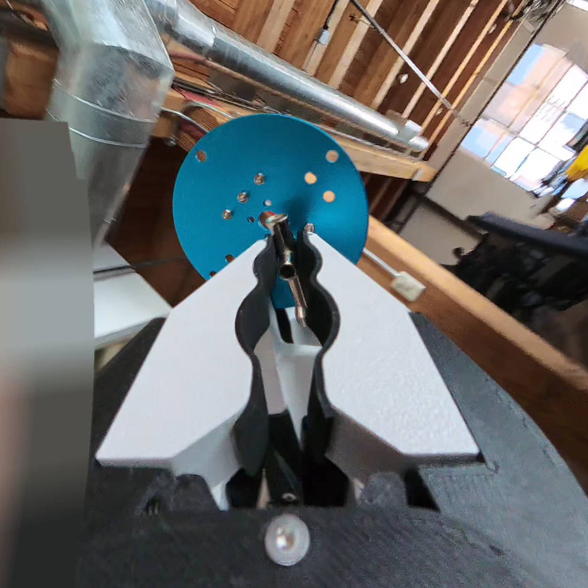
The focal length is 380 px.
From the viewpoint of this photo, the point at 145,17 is 1.6 meters away.
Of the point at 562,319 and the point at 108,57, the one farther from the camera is the point at 562,319.
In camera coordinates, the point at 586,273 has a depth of 2.1 meters.
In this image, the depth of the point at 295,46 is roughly 3.4 meters.
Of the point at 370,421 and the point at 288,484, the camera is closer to the point at 370,421.
